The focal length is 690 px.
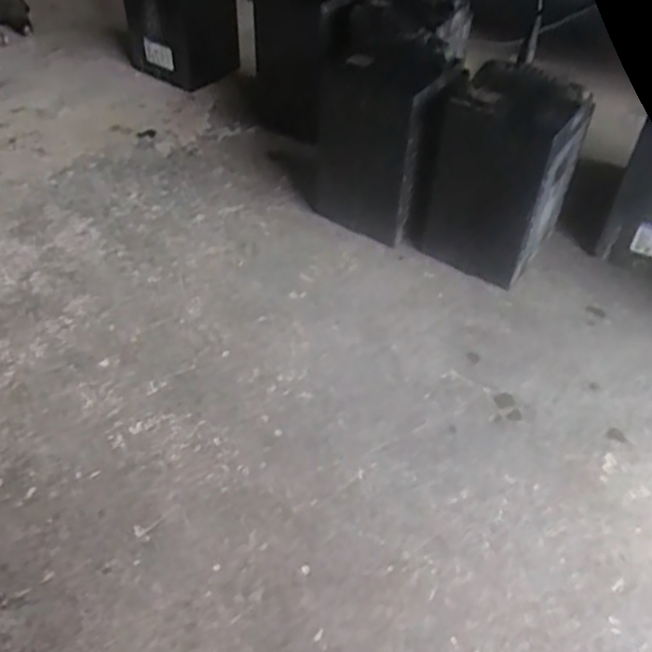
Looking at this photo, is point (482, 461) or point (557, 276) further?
point (557, 276)

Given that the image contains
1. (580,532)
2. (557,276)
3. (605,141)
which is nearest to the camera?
(580,532)

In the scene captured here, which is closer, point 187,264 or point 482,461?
point 482,461

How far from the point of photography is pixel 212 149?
1.28 m

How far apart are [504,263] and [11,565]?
2.405ft

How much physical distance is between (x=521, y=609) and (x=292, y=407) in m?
0.35

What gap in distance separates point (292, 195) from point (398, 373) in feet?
1.40

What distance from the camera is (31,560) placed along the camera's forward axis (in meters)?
0.72

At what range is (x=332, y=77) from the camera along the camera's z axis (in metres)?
1.06

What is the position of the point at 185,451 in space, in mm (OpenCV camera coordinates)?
(-168, 150, 824)

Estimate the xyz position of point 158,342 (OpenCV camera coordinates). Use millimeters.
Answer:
(-230, 22, 946)

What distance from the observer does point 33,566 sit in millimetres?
720

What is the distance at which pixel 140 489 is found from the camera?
787 mm

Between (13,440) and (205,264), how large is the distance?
378 millimetres

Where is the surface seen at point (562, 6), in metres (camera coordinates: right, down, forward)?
(0.390, -0.528, 1.139)

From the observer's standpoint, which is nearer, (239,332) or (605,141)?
(239,332)

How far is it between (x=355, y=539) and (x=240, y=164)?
0.73 metres

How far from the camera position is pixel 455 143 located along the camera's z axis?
37.25 inches

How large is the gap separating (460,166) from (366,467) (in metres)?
0.44

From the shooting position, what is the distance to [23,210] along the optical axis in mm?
1121

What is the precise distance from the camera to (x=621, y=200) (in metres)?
1.02

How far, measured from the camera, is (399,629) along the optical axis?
2.243 feet

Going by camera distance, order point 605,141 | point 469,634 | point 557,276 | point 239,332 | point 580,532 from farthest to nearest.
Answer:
point 605,141 > point 557,276 > point 239,332 > point 580,532 > point 469,634
